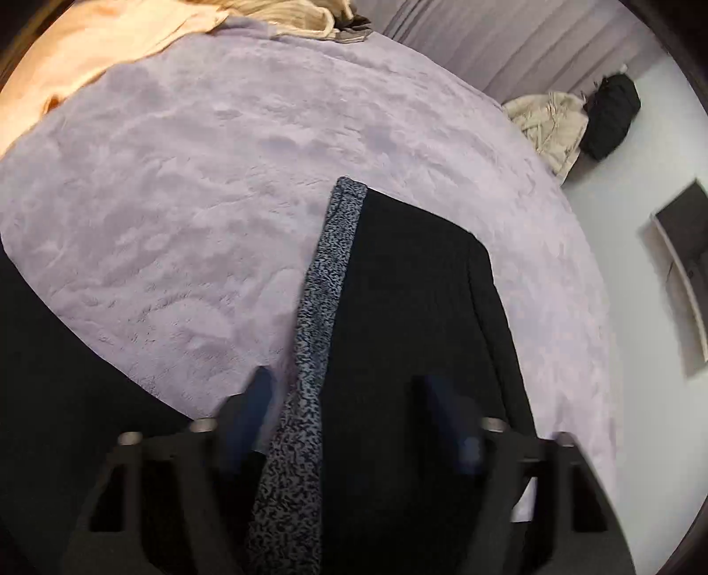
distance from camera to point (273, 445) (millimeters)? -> 95
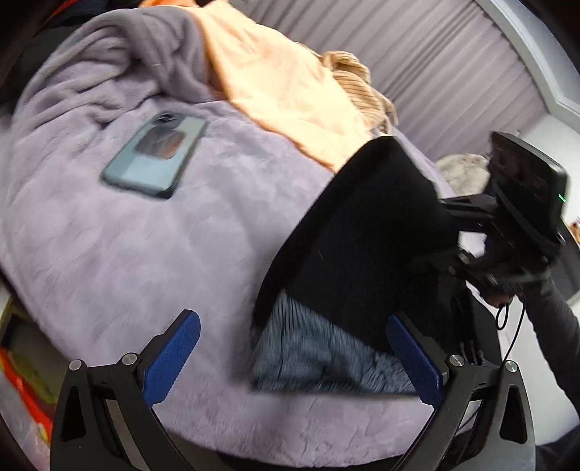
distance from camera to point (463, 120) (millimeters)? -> 1401
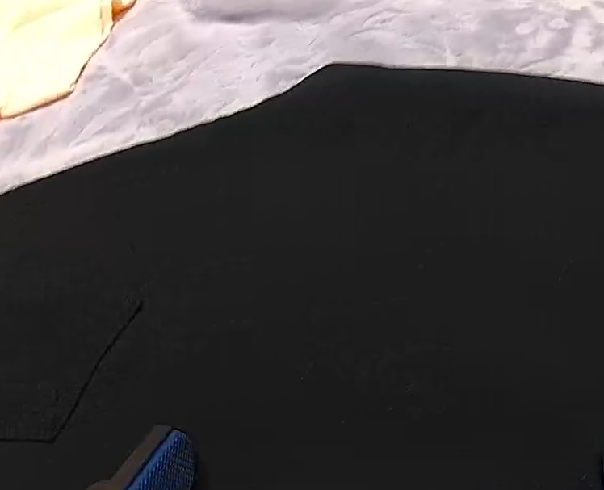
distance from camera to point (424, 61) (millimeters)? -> 218
